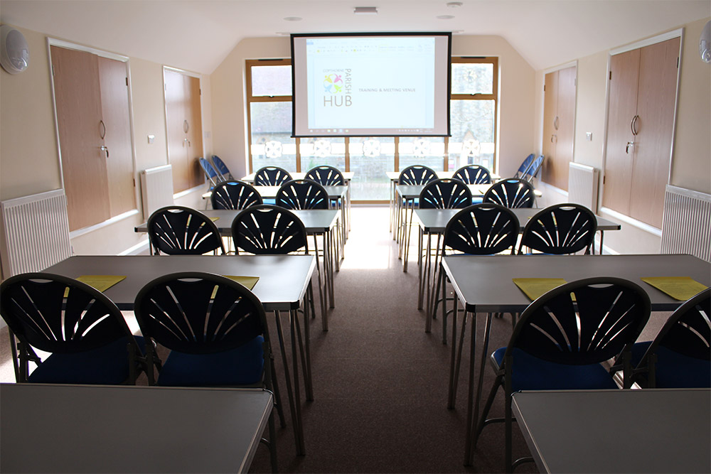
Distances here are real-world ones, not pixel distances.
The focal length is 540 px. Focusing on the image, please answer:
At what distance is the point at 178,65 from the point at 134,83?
131cm

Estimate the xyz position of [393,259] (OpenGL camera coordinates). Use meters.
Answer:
(0.40, -0.24, -5.75)

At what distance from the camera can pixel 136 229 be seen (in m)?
3.47

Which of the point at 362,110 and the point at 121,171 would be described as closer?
the point at 121,171

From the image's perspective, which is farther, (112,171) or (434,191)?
(112,171)

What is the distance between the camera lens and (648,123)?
528cm

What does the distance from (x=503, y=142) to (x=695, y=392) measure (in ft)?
26.8

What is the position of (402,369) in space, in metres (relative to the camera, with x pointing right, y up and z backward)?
(0.28, -0.78, -3.19)

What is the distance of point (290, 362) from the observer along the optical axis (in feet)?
10.8

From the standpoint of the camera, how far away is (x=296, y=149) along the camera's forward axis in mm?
9430

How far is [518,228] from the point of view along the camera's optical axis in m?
3.47

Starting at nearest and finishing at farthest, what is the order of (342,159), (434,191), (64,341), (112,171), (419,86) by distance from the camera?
1. (64,341)
2. (434,191)
3. (112,171)
4. (419,86)
5. (342,159)

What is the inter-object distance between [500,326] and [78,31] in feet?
14.6

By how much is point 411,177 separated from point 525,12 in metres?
2.79

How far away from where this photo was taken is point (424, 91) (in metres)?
7.88

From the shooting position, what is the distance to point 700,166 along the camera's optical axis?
14.6 ft

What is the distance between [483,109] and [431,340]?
648 cm

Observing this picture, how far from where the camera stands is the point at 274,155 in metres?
9.43

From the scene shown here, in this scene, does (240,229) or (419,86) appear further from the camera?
(419,86)

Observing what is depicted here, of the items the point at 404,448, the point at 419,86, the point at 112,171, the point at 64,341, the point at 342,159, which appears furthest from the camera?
the point at 342,159

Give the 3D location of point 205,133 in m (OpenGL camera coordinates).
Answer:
(-2.45, 1.68, -8.86)

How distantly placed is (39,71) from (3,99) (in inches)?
22.2

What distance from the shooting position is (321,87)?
7918mm
